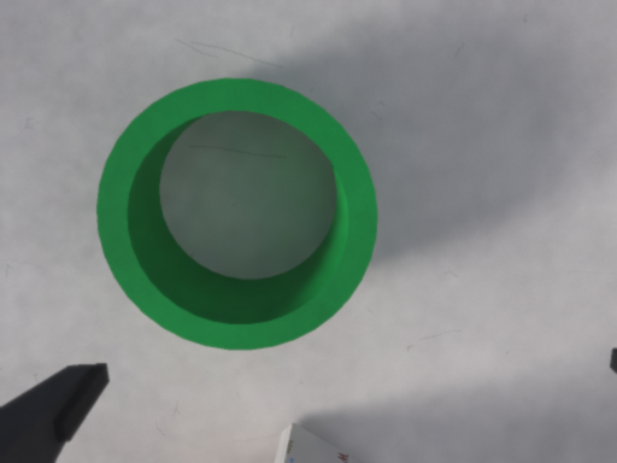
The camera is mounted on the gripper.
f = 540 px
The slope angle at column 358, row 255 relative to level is 0 degrees.
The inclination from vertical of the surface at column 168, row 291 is 1 degree.
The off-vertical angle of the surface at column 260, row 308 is 0 degrees.
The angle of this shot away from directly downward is 15 degrees.
